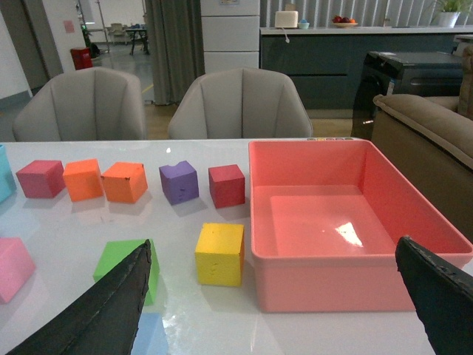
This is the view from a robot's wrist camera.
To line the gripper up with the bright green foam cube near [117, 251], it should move 165 millimetres to the left and 200 millimetres down.
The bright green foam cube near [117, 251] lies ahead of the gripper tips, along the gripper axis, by 208 millimetres.
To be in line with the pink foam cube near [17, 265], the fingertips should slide 310 millimetres to the left.
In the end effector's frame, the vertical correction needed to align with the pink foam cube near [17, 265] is 232 millimetres down.
